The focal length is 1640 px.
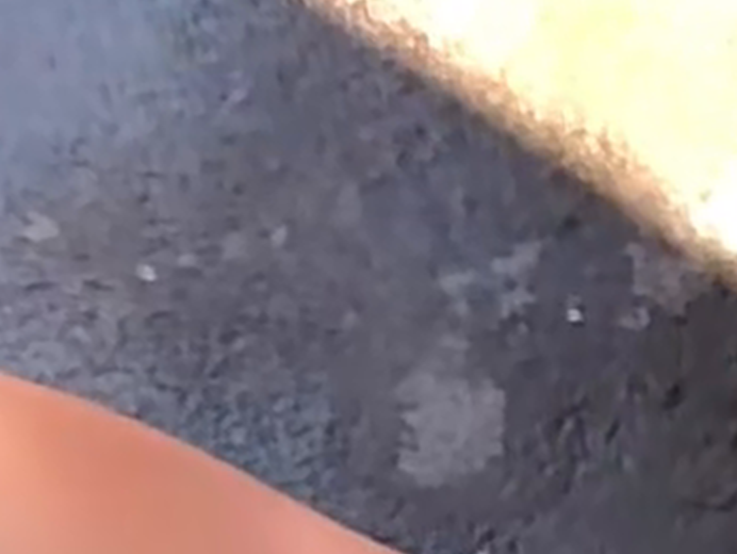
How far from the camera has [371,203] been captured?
102.0 cm

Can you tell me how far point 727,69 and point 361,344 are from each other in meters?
0.335

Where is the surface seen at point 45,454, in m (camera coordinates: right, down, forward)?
(-0.074, 0.041, 0.375)

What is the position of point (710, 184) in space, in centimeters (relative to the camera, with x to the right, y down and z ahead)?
(21.8, -5.9, 105.9)

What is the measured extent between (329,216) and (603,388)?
0.196 m

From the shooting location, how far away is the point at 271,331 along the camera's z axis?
963mm

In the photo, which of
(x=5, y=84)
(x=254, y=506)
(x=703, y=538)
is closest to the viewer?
(x=254, y=506)

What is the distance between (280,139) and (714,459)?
1.075 feet

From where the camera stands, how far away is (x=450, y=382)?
95.7 centimetres

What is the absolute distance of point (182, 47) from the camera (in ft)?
3.482

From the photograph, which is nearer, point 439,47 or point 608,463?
point 608,463

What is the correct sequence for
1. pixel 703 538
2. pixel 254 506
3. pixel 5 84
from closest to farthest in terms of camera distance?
pixel 254 506 → pixel 703 538 → pixel 5 84

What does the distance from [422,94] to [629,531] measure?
1.036 ft

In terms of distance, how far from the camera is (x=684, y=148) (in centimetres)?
107.6

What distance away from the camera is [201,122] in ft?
3.381

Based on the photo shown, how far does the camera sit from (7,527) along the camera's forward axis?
1.147 ft

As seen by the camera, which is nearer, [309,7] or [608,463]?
[608,463]

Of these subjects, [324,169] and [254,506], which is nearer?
[254,506]

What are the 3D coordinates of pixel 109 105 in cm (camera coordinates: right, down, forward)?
(-16.4, -10.9, 103.5)

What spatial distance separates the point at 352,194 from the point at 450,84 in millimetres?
116

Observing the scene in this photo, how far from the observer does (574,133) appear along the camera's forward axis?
1.062 meters

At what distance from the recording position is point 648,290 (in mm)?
1012
